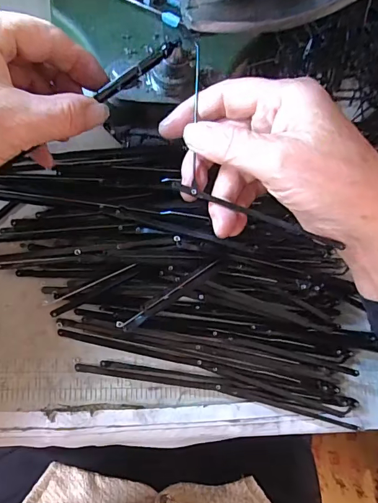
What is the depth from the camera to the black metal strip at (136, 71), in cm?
23.1
